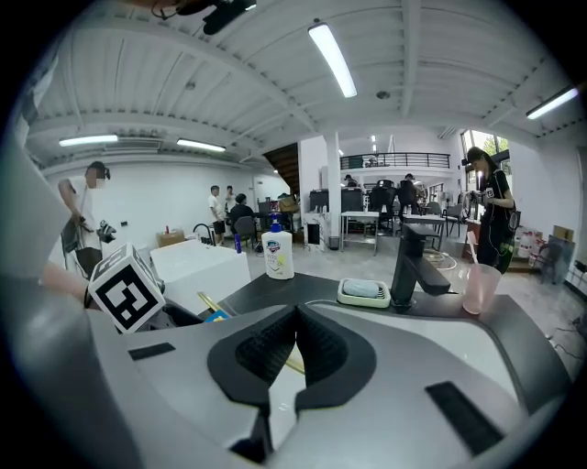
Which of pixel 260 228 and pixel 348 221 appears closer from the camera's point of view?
pixel 348 221

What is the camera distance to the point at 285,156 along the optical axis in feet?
14.047

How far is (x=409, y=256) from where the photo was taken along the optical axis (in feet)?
0.768

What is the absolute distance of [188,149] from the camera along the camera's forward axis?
131.09 inches

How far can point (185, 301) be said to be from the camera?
905 millimetres

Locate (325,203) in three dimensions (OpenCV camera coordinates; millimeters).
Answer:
(785, -841, 3526)

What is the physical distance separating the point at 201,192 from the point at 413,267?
5.483m

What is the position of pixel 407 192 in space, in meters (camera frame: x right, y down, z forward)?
(2.371, -0.912, 2.388)

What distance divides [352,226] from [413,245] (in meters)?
3.367

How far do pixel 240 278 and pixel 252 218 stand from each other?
222.1 centimetres

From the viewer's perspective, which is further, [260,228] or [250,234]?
[260,228]

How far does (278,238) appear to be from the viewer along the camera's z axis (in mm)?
397

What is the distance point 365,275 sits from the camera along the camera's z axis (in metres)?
1.963

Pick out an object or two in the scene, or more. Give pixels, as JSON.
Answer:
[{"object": "squeegee", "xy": [215, 315]}]

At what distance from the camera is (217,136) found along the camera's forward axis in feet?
8.884

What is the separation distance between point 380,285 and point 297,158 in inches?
188.21

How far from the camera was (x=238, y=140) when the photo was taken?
322.7cm

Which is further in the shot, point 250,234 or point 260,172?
point 260,172
